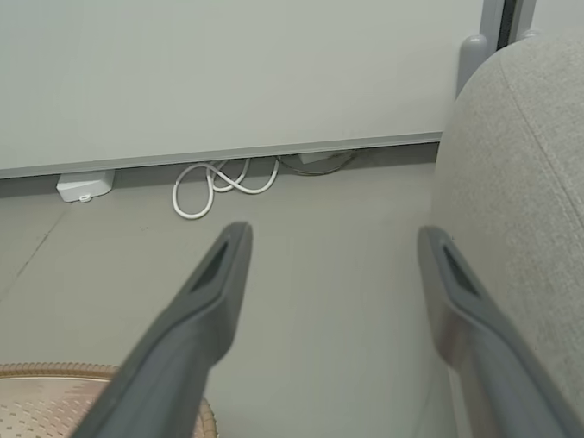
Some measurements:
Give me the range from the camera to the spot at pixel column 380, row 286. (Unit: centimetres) Depth: 58.3 cm.
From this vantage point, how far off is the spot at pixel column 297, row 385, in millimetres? About 504 mm.
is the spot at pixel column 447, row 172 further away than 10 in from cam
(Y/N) Y
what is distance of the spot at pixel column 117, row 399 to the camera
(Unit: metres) The depth is 0.066 m.
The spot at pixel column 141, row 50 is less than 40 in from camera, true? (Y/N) Y
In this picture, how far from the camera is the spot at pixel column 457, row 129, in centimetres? Depth: 34.9 cm.
